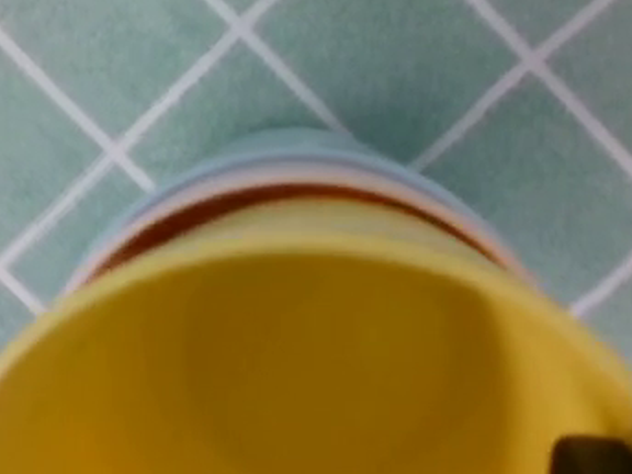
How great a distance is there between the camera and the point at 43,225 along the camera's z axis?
10.41 inches

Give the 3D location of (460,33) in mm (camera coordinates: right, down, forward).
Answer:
(32, -46, 255)

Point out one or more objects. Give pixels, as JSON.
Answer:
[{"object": "yellow cup", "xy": [287, 452]}]

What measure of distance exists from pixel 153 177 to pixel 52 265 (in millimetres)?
34

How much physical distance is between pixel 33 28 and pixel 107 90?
0.073 ft

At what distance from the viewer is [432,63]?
0.842 ft

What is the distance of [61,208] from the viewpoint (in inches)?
10.37

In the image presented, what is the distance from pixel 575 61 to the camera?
10.16 inches

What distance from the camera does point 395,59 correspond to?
25.6 centimetres

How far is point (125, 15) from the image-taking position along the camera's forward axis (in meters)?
0.253

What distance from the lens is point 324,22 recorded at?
0.834 ft

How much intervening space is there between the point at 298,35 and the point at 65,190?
2.63 inches

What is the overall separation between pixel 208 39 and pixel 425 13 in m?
0.049

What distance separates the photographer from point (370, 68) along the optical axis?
0.257 metres

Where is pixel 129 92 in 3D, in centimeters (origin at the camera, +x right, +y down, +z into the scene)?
(-4.4, -3.4, 25.7)
